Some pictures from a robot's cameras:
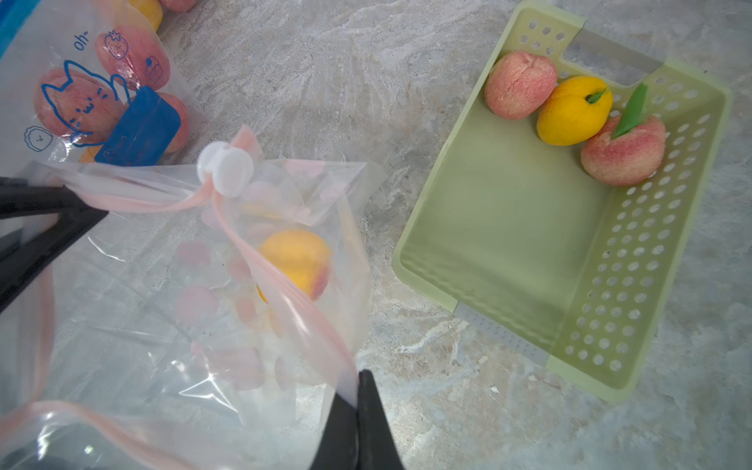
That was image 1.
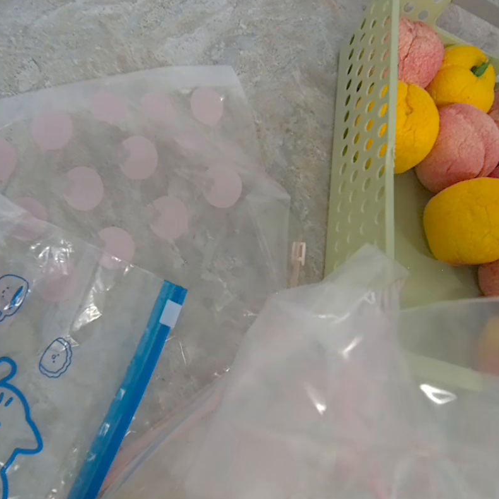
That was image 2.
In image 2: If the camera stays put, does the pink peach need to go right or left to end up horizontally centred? Left.
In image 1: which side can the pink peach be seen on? Left.
